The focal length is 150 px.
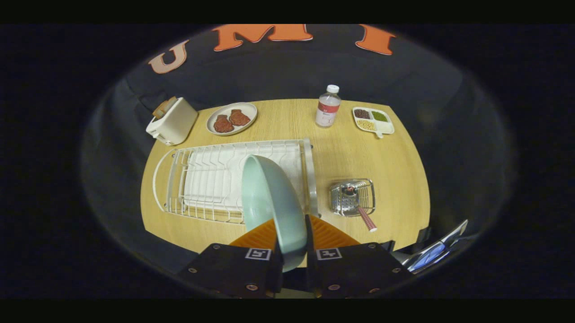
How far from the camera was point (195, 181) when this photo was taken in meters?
0.395

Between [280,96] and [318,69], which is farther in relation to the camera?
[280,96]

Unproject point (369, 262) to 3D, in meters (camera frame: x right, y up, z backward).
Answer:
(0.043, -0.060, -0.055)

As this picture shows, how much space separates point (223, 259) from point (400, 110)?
860mm

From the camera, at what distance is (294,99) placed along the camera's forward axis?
502mm

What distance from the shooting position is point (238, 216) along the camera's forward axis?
0.365 metres

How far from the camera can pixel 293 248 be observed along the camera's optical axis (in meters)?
0.094

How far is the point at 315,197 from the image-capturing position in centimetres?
30.2

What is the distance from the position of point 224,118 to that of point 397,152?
62.9 cm

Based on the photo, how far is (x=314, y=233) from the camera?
10.4cm

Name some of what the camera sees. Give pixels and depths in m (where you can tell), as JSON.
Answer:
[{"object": "spoon", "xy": [364, 215]}, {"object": "perforated steel basket", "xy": [342, 204], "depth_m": 0.339}, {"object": "pale green plate", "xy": [272, 202]}, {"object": "wooden table", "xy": [395, 179], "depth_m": 0.386}, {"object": "white wire dish rack", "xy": [211, 179]}]

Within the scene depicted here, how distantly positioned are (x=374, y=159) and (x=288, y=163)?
0.889 ft

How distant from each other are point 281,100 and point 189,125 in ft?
1.259

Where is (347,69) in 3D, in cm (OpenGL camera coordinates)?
(20.5, 41.3, -39.4)

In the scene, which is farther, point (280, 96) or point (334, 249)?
point (280, 96)

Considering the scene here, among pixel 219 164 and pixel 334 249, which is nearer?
pixel 334 249

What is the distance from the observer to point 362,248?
70mm

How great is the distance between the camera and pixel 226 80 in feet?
1.448
